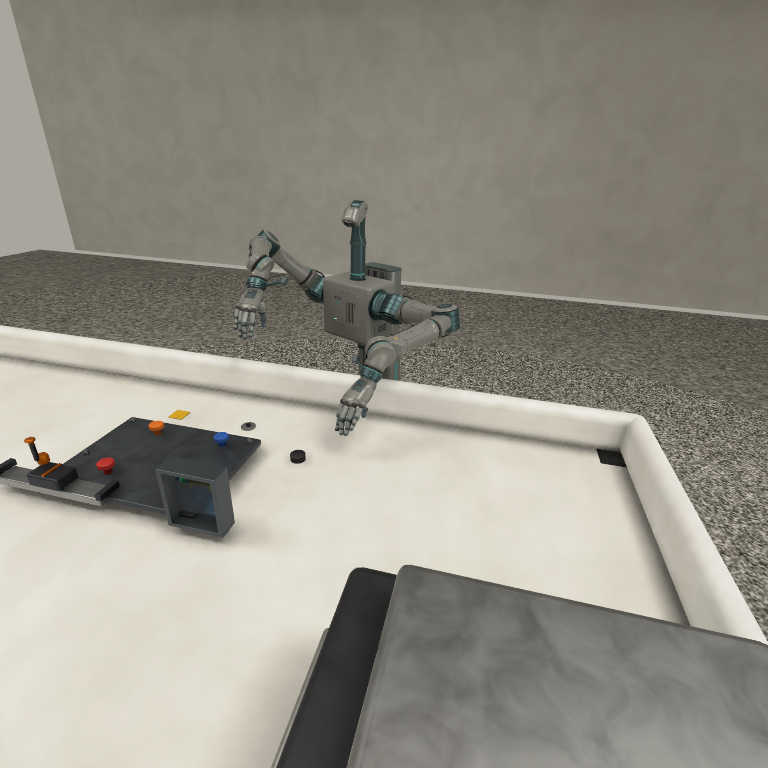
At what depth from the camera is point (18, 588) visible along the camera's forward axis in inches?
34.86

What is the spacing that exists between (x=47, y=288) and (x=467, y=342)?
5080 millimetres

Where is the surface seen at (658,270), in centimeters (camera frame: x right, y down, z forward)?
(343.5, -142.0, 561.2)

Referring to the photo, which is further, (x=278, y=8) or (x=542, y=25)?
(x=278, y=8)

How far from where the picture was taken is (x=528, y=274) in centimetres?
599.6

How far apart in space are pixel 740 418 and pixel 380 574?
361.0 cm

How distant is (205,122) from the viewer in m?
6.135

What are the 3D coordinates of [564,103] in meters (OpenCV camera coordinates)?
(2.056, -3.196, 5.109)

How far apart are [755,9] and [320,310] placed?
5279 mm

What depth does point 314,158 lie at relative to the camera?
6.002 meters

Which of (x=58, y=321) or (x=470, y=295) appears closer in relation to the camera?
(x=58, y=321)

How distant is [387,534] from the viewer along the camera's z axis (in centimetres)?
104.9

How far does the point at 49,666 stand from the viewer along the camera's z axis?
0.755m

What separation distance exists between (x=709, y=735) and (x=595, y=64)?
244.99 inches

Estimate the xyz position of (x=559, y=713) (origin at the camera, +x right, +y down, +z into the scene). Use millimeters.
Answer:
(163, 307, 417)

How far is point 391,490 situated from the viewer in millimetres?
1188

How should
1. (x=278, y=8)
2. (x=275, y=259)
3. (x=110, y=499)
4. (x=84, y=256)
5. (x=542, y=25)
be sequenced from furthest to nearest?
(x=84, y=256)
(x=278, y=8)
(x=542, y=25)
(x=275, y=259)
(x=110, y=499)

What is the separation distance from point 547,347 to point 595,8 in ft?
12.025

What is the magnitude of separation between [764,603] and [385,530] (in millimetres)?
1816

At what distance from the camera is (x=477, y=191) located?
224.79 inches

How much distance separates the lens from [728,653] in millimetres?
475

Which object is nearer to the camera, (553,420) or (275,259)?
(553,420)

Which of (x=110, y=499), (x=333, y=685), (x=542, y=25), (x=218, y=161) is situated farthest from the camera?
(x=218, y=161)
